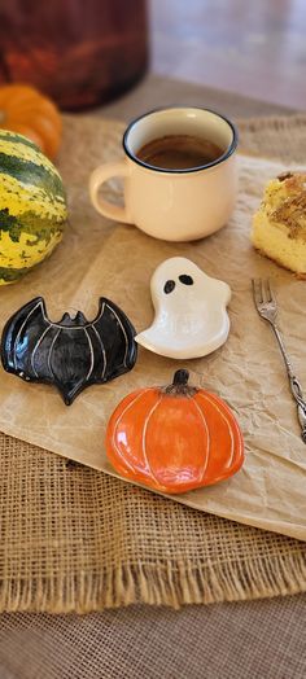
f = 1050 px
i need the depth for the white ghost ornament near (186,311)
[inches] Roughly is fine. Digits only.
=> 29
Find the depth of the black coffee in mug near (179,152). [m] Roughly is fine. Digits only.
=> 0.80
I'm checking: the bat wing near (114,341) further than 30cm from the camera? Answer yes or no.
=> Yes
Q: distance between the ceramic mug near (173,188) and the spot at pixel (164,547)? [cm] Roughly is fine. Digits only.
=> 26
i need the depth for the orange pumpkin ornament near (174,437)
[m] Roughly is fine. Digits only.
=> 0.66
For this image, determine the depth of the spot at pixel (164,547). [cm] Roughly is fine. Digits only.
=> 64
